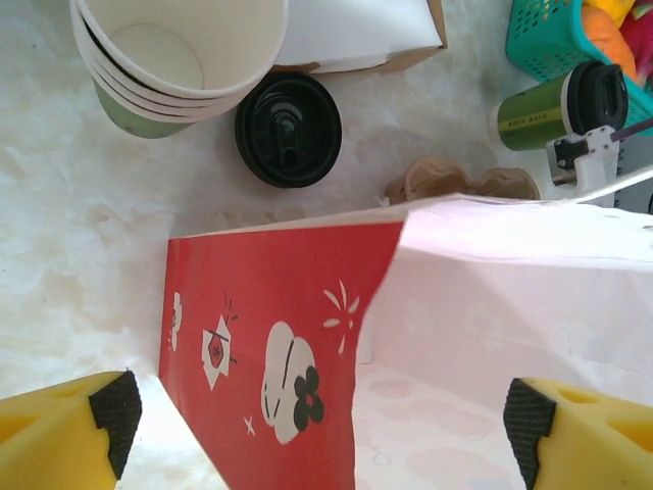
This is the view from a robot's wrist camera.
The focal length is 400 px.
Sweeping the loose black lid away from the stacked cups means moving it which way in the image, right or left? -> right
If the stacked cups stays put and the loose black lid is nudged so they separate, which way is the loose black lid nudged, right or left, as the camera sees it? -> right
